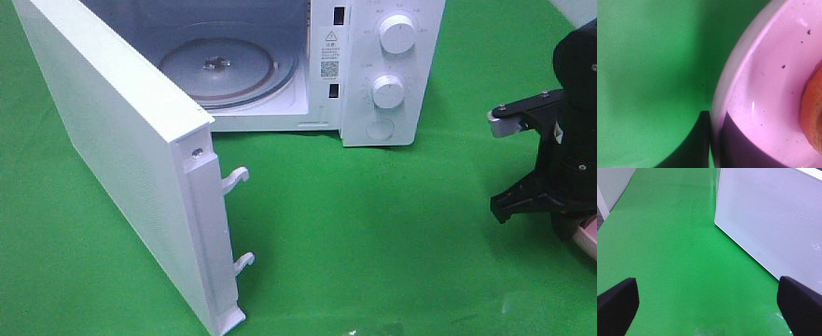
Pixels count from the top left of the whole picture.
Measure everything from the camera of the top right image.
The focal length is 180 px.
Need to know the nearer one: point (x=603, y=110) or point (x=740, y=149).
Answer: point (x=740, y=149)
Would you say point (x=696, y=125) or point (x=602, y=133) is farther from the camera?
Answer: point (x=602, y=133)
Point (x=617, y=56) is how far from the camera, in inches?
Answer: 4.6
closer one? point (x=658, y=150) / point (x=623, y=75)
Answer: point (x=623, y=75)
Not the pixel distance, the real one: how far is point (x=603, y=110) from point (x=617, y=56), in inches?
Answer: 1.6
